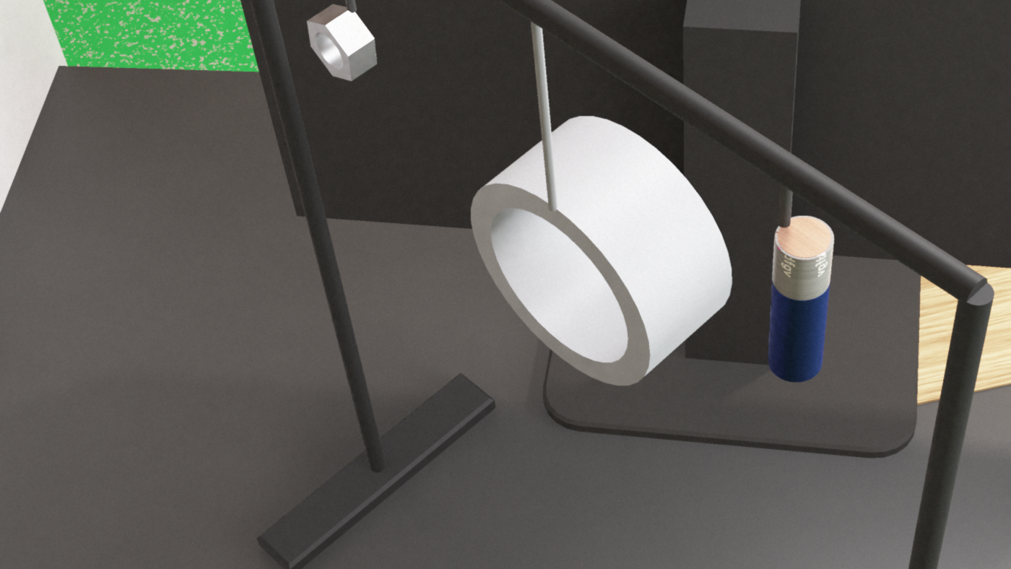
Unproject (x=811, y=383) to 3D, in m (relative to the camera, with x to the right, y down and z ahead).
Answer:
(0.181, 0.059, 1.057)

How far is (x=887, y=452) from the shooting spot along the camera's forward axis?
3.367ft

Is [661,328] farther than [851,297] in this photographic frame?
No

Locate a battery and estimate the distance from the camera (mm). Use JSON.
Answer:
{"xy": [799, 298], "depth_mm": 565}

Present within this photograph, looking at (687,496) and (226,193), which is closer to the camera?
(687,496)

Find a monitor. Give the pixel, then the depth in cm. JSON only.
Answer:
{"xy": [767, 65], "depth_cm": 87.8}

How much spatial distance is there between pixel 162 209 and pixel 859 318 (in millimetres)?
467

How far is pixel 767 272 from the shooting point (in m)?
1.001

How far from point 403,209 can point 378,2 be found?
0.537ft

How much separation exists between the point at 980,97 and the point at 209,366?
0.497 m

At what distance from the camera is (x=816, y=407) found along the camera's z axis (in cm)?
104.6

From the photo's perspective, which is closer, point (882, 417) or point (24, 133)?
point (882, 417)

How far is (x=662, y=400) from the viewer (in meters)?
1.058

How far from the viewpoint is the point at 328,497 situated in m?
1.034

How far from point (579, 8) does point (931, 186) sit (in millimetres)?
219

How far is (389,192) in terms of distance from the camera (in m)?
1.042

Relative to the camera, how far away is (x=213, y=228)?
118.9 centimetres

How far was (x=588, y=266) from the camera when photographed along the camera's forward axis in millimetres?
761

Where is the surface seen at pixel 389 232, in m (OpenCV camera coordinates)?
(-0.076, -0.034, 1.175)
